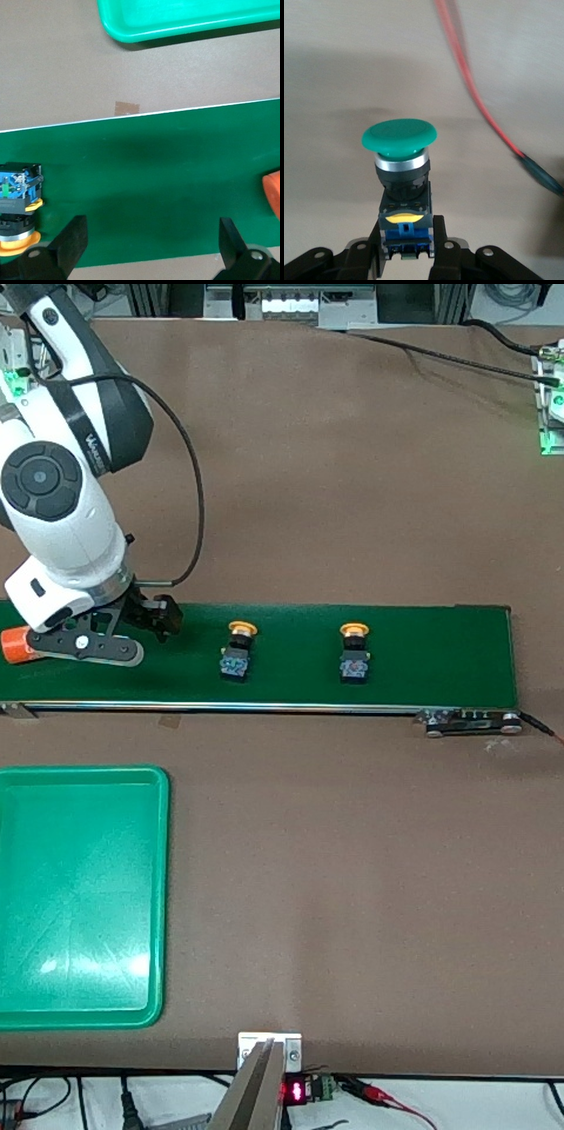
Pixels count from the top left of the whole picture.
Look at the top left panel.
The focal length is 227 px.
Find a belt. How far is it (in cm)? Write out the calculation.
Location: (157, 163)
Opposite edges: (166, 113), (181, 256)
Apparent size = sqrt((181 - 166)^2 + (256 - 113)^2) = 144 px
Actual size ≈ 14.2 cm
Distance from the camera = focal length * actual size / apparent size = 227 * 14.2 / 144 = 22.4 cm
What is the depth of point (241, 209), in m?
0.217
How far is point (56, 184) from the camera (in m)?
0.213
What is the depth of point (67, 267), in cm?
12.0
